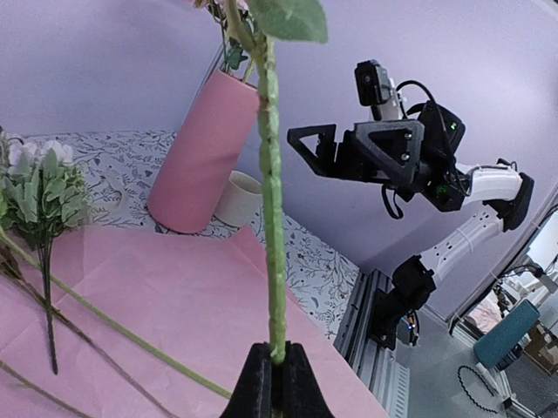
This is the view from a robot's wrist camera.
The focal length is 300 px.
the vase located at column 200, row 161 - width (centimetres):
11
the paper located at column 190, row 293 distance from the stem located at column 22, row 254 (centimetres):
23
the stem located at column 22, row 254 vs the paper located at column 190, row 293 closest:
stem
